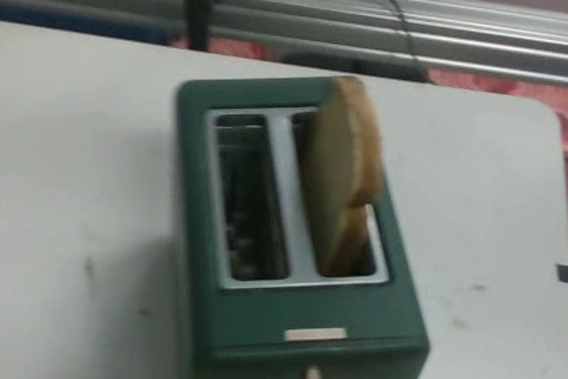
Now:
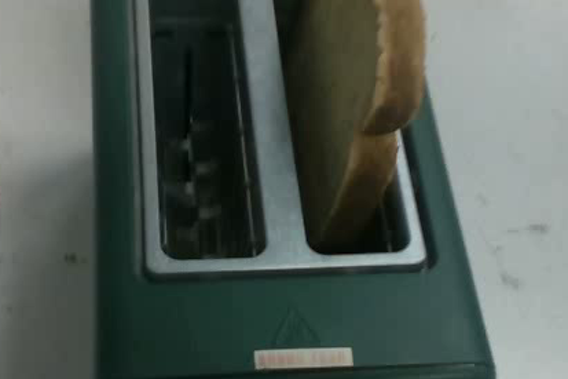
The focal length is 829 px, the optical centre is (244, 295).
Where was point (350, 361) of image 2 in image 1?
[344, 335]
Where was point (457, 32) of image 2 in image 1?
[415, 154]
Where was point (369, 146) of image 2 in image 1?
[351, 214]
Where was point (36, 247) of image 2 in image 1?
[120, 304]
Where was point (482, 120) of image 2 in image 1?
[435, 214]
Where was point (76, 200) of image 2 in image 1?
[146, 272]
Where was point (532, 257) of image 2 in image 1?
[475, 307]
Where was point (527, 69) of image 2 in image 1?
[467, 179]
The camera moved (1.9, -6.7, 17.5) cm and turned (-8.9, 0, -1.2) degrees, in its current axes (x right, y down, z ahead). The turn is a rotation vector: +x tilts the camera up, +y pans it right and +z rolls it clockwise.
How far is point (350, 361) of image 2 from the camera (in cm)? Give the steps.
Match in image 1: (344, 335)
Lens distortion: small
Without the rotation = (344, 335) rotated by (8.9, 0, 1.2) degrees = (345, 208)
Disparity in y = 208 - 361 = -153 px
Pixels from centre = 208 - 295 = -87 px
Depth = (focal length * move down - pixels from centre * move ahead) / disparity = (829 * (-6.7) - (-87) * 17.5) / (-153) = (-5554.3 - (-1522.5)) / (-153) = -4031.8 / (-153) = 26.4 cm
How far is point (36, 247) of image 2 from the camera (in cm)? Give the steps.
Match in image 1: (120, 304)
Lens distortion: small
Without the rotation = (120, 304) rotated by (8.9, 0, 1.2) degrees = (120, 172)
Disparity in x = 120 - 36 = 84 px
Pixels from centre = 120 - 244 = -124 px
Depth = (focal length * move right - pixels from centre * move ahead) / disparity = (829 * 1.9 - (-124) * 17.5) / 84 = (1575.1 - (-2170)) / 84 = 3745.1 / 84 = 44.6 cm
